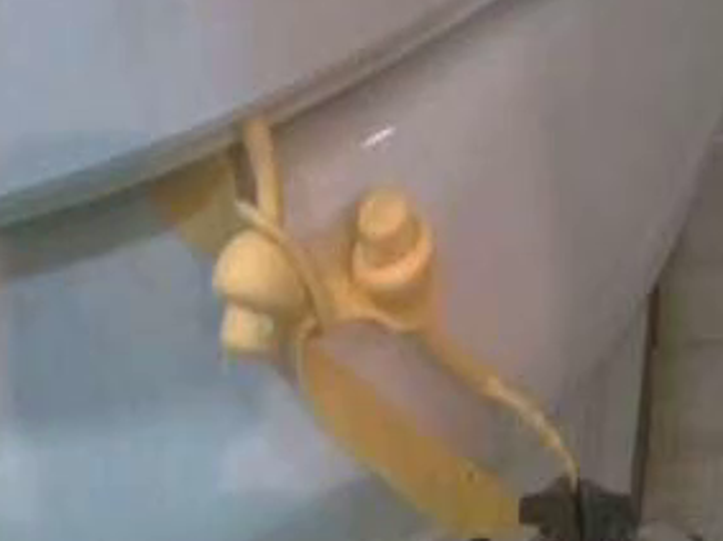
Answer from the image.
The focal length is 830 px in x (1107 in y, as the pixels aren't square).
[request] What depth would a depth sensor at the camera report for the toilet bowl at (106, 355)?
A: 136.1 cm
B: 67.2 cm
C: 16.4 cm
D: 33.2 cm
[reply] C
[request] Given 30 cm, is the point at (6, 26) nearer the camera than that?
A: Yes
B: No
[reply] A
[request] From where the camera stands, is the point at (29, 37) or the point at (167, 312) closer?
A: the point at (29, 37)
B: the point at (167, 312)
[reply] A
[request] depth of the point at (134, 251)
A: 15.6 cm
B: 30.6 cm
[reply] A
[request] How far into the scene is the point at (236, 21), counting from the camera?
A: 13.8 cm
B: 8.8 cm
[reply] A
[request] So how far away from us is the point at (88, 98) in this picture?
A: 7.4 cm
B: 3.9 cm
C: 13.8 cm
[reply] C
